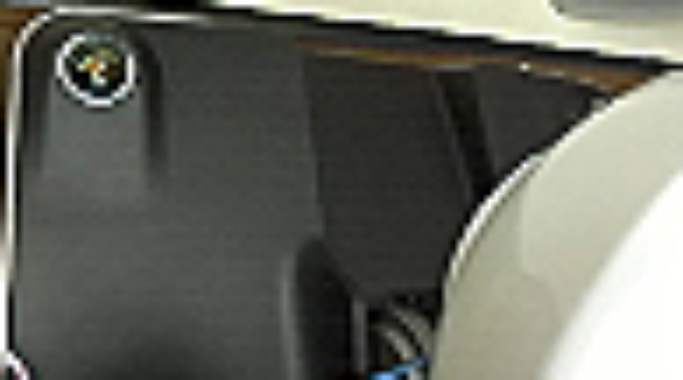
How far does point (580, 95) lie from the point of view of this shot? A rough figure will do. 720 mm
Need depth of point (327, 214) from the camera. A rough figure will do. 547 mm
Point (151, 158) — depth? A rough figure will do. 460 mm
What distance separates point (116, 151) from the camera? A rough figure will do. 451 mm
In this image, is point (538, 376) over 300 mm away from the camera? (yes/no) No
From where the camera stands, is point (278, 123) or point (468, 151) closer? Point (278, 123)
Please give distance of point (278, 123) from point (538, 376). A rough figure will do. 384 mm
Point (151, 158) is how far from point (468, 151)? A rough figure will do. 321 mm
